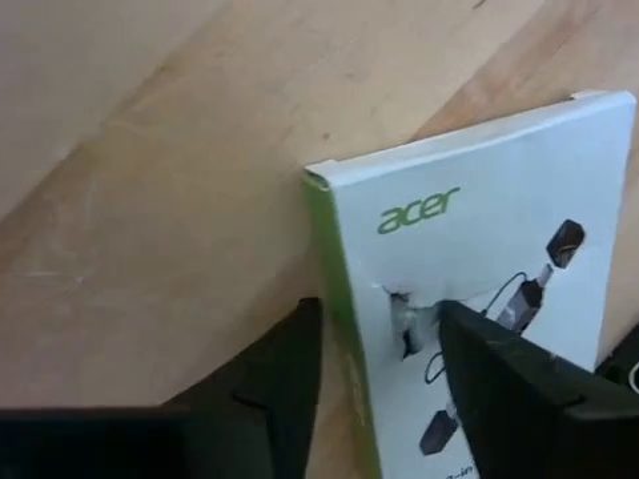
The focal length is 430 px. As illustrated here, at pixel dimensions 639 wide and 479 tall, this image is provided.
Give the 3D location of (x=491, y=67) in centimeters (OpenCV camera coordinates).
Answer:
(3.4, -3.4, 8.2)

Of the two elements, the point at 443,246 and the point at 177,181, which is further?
the point at 443,246

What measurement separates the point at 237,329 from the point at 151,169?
0.033 m

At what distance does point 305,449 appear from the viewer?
0.083m

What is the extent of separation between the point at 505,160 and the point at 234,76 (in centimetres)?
6.0

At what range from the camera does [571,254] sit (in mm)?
114

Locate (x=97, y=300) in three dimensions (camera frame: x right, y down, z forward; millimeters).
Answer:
(-36, 10, 71)

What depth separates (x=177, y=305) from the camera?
7.6 centimetres

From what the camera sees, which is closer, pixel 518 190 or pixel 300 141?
pixel 300 141

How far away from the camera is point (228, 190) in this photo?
0.233 ft

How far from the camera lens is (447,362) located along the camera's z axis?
0.313ft

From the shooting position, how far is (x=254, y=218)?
0.075 metres

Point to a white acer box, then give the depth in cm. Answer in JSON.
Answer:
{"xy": [486, 228], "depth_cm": 9.8}

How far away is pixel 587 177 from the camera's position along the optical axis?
105 millimetres

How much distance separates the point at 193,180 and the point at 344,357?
5.3 centimetres

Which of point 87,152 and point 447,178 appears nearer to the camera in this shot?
point 87,152

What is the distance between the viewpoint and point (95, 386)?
77 millimetres
